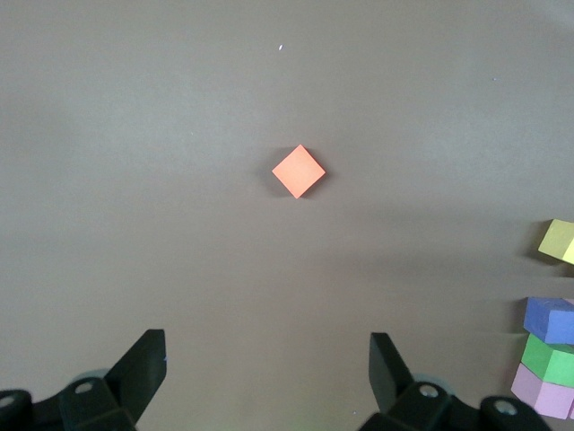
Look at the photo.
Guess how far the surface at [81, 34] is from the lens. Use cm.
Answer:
about 57.9cm
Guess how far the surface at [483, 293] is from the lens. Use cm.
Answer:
about 63.5cm
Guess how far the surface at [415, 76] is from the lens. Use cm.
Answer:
about 57.9cm
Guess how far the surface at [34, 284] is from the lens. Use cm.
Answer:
about 64.9cm
